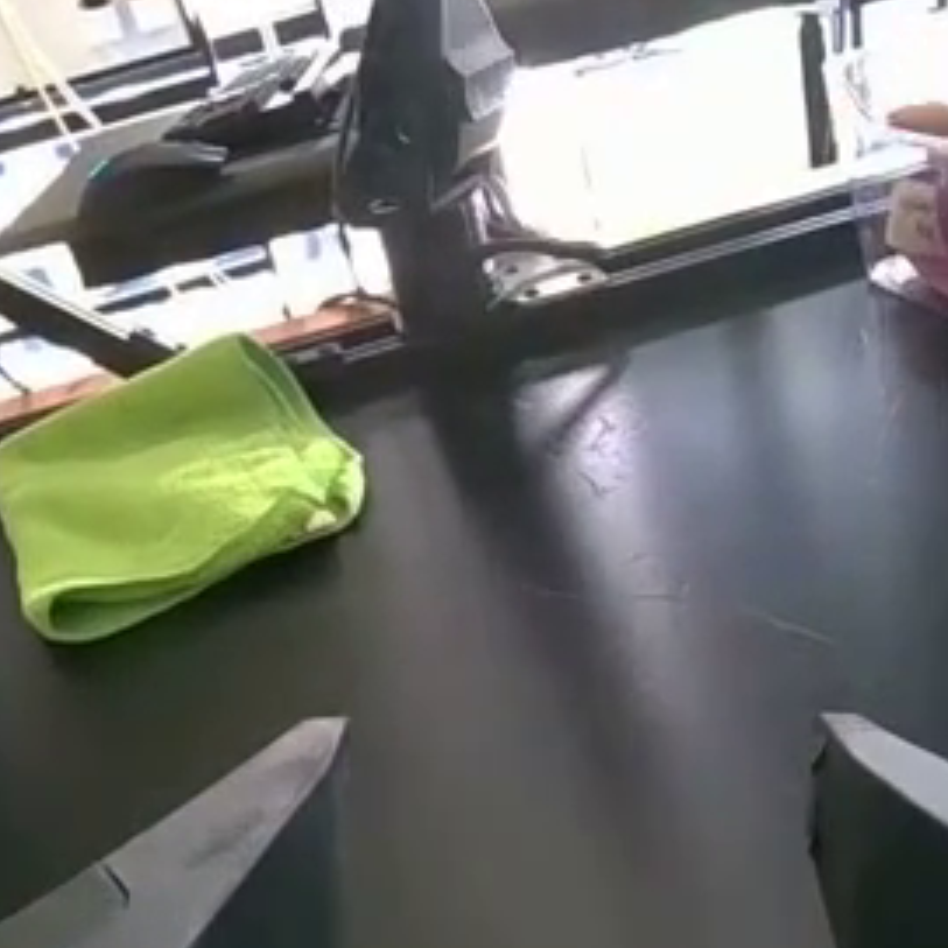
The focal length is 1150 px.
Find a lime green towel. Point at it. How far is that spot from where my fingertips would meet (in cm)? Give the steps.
Where the fingertips would meet: at (597, 769), depth ≈ 10.9 cm
Lime green towel: at (180, 477), depth ≈ 50.1 cm
Forward = object depth - fingertip depth = 50.1 - 10.9 = 39.2 cm
Right of the fingertips ≈ -14.5 cm
Down from the fingertips ≈ -6.1 cm
Distance = sqrt(forward^2 + right^2 + down^2) = sqrt(39.2^2 + (-14.5)^2 + (-6.1)^2) = 42.2 cm
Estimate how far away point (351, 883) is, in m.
0.297
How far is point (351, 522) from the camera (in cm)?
47.5
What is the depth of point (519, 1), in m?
0.920
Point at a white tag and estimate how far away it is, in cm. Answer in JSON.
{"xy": [911, 222], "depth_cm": 49.3}
